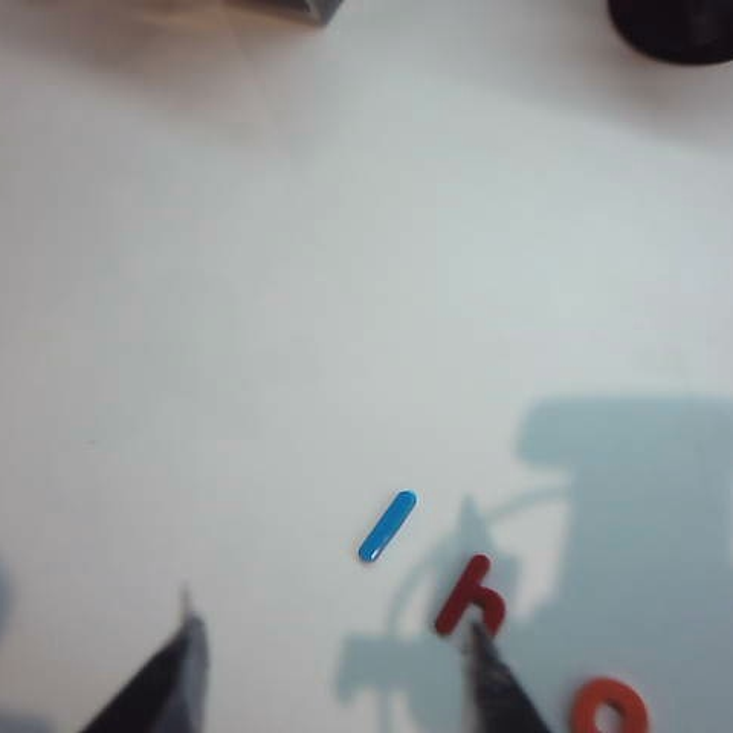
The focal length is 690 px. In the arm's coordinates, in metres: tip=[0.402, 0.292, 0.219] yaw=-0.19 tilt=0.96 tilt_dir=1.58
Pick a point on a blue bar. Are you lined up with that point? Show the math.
Blue bar: pixel (393, 518)
Where the gripper would land if lowered straight down: (509, 641)
Error right in the image ≈ -0.044 m
Error up in the image ≈ 0.043 m
Image right, in the arm's axes = (cos(yaw), sin(yaw)) = (cos(-0.19), sin(-0.19)) = (0.982, -0.189)
Image up, in the arm's axes = (-sin(yaw), cos(yaw)) = (0.189, 0.982)
Move = error right * image right + error up * image up = -0.044 * (0.982, -0.189) + 0.043 * (0.189, 0.982) = (-0.035, 0.051) m
New position = tip + move = (0.402, 0.292) + (-0.035, 0.051) = (0.367, 0.343) m
Distance to move = sqrt((-0.035)^2 + 0.051^2) = 0.062 m
Lined up (within 0.02 m)? 0.062 >= 0.02, so no
